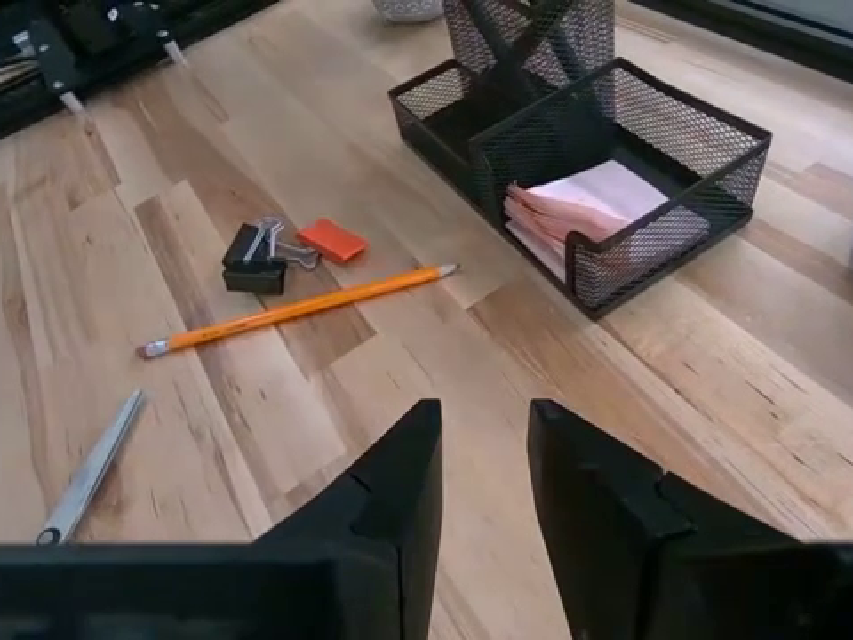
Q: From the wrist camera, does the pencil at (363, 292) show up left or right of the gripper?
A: Left
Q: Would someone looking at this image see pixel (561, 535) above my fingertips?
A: No
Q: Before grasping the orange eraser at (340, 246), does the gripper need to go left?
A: Yes
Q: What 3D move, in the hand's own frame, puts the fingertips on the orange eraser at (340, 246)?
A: 3 in left / 1 in down / 10 in forward
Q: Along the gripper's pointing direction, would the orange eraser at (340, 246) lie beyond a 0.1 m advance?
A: Yes
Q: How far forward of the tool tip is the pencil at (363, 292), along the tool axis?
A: About 8 in
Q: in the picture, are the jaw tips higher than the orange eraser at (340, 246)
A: No
